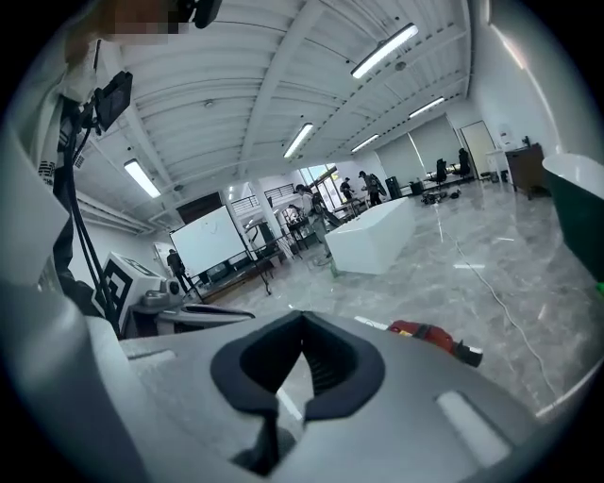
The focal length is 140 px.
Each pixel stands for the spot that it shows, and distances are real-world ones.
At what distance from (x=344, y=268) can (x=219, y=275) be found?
3.937 meters

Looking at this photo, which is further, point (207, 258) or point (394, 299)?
point (207, 258)

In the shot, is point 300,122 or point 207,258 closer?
point 207,258

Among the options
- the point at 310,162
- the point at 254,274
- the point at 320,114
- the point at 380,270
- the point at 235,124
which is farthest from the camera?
the point at 310,162

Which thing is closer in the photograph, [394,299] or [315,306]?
[394,299]

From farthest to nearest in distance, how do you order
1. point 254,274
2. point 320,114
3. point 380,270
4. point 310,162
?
point 310,162 > point 254,274 > point 320,114 > point 380,270

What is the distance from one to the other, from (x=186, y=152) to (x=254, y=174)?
6.755 feet

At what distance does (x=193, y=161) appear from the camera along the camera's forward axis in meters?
2.220

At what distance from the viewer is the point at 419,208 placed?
2964mm

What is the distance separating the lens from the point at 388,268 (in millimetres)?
1490

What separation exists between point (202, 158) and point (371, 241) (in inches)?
132.12

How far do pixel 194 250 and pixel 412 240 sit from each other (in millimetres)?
3535

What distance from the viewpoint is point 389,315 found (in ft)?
2.997

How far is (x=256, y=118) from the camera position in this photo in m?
1.827

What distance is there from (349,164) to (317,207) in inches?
127.02

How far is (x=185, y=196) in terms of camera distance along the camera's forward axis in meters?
2.883

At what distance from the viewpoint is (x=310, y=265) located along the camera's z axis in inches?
110.65

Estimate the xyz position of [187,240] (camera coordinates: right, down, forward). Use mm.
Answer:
(-2034, -19, 2073)

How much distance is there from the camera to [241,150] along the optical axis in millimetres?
2720

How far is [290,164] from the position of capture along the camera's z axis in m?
4.246

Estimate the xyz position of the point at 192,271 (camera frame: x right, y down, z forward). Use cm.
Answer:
(-195.7, 53.2, 210.9)

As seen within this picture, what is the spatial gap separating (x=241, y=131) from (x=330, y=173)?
3.343 meters

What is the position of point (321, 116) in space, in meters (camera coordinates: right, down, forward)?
(0.396, -2.833, 2.598)
